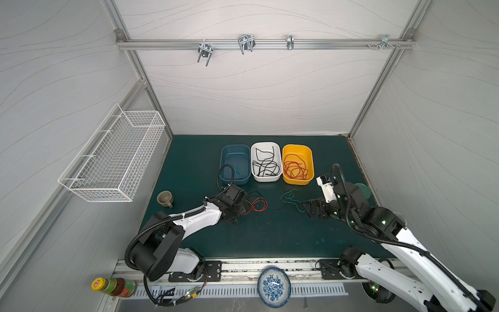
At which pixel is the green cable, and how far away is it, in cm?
(293, 203), 93.2 cm
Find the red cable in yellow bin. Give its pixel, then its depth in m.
(295, 167), 1.070 m
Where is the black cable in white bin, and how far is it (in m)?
(265, 165), 1.069 m
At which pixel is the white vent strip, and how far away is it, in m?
(216, 290), 0.710 m
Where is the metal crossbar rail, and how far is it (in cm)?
(205, 46), 79.0 cm
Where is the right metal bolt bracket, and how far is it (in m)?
(385, 40), 0.781 m
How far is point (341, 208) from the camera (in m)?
0.541
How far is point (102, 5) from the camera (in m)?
0.706
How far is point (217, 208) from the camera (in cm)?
61.8
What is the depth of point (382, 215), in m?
0.503
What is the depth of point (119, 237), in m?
0.779
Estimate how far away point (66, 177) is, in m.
0.564
